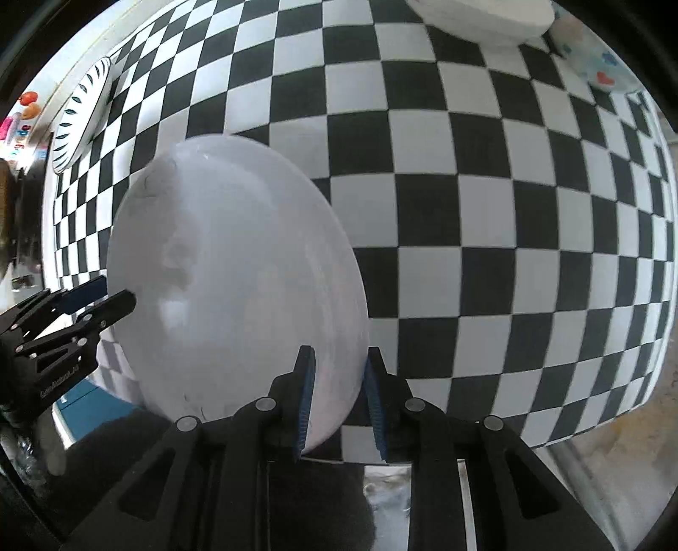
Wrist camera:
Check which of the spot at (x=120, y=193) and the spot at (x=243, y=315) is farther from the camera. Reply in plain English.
the spot at (x=120, y=193)

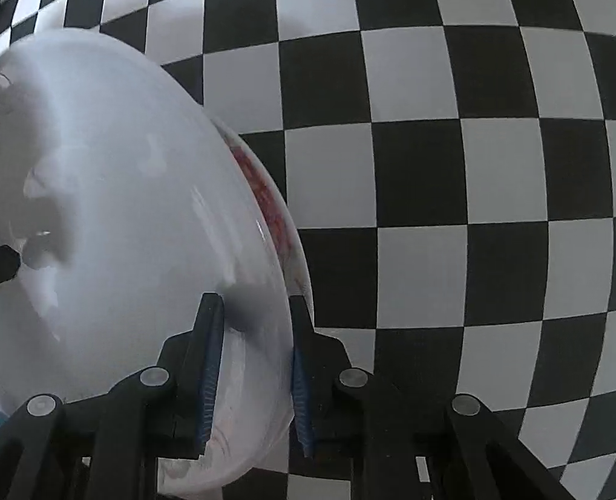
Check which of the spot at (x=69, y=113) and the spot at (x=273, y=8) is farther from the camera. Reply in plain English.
the spot at (x=273, y=8)

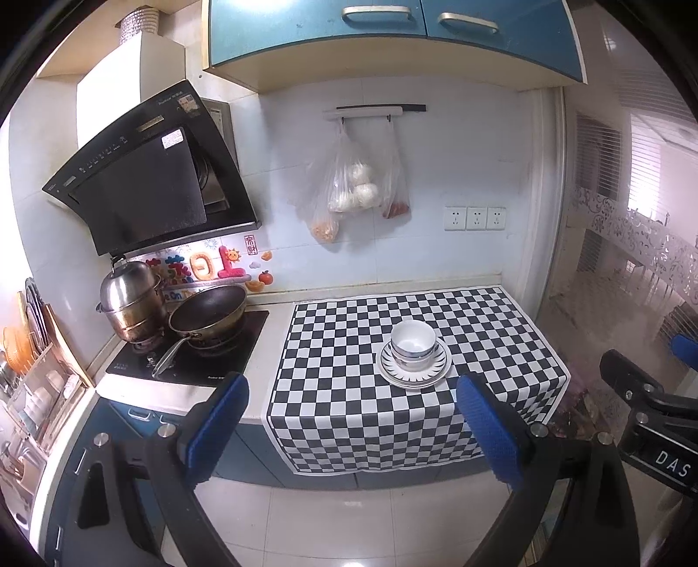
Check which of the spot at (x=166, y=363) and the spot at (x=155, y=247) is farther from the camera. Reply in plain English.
the spot at (x=155, y=247)

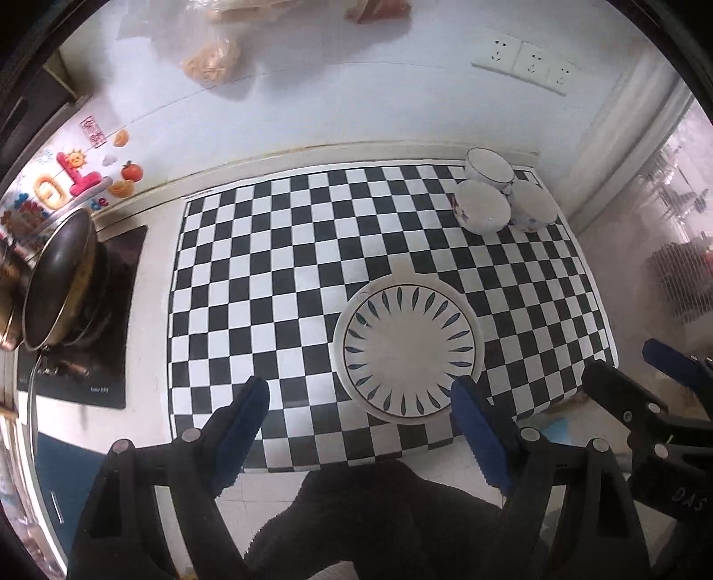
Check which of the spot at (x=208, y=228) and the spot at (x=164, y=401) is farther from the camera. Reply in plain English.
the spot at (x=208, y=228)

